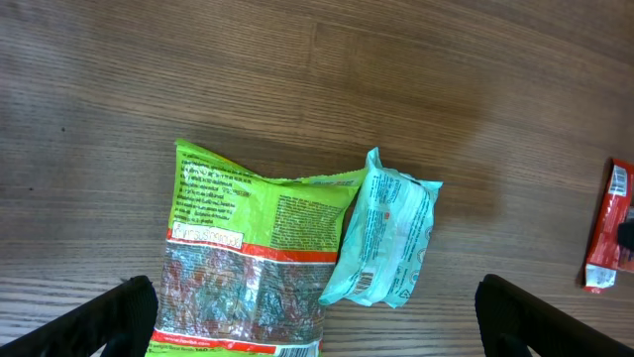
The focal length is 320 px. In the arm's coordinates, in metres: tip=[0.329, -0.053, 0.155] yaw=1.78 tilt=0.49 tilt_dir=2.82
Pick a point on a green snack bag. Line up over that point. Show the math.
Green snack bag: at (254, 227)
Where the gripper would land: (264, 219)
Error right in the picture ≈ -0.007 m
Error up in the picture ≈ -0.006 m
Picture right, in the arm's axes = (cos(yaw), sin(yaw)) = (cos(1.78), sin(1.78)) = (-0.208, 0.978)
Picture up, in the arm's axes = (-sin(yaw), cos(yaw)) = (-0.978, -0.208)
Move = error right · picture right + error up · picture up = -0.007 · (-0.208, 0.978) + (-0.006) · (-0.978, -0.208) = (0.007, -0.006) m
Target = tip + move = (0.329, -0.053) + (0.007, -0.006) = (0.336, -0.059) m
Length of the move = √(0.007² + (-0.006)²) = 0.009 m
Lined up before moving (within 0.02 m)? 0.009 < 0.02, so yes
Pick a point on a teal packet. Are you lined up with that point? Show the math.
Teal packet: at (377, 269)
Where the gripper would land: (264, 219)
Error right in the picture ≈ 0.086 m
Error up in the picture ≈ -0.040 m
Picture right, in the arm's axes = (cos(yaw), sin(yaw)) = (cos(1.78), sin(1.78)) = (-0.208, 0.978)
Picture up, in the arm's axes = (-sin(yaw), cos(yaw)) = (-0.978, -0.208)
Move = error right · picture right + error up · picture up = 0.086 · (-0.208, 0.978) + (-0.040) · (-0.978, -0.208) = (0.021, 0.092) m
Target = tip + move = (0.329, -0.053) + (0.021, 0.092) = (0.350, 0.039) m
Length of the move = √(0.021² + 0.092²) = 0.094 m
Lined up (within 0.02 m)? 0.094 ≥ 0.02, so no
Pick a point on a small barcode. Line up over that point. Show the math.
Small barcode: at (617, 189)
Where the gripper would land: (264, 219)
Error right in the picture ≈ 0.401 m
Error up in the picture ≈ 0.017 m
Picture right, in the arm's axes = (cos(yaw), sin(yaw)) = (cos(1.78), sin(1.78)) = (-0.208, 0.978)
Picture up, in the arm's axes = (-sin(yaw), cos(yaw)) = (-0.978, -0.208)
Move = error right · picture right + error up · picture up = 0.401 · (-0.208, 0.978) + 0.017 · (-0.978, -0.208) = (-0.100, 0.389) m
Target = tip + move = (0.329, -0.053) + (-0.100, 0.389) = (0.229, 0.336) m
Length of the move = √((-0.100)² + 0.389²) = 0.402 m
Lined up before moving (within 0.02 m)? 0.402 ≥ 0.02, so no
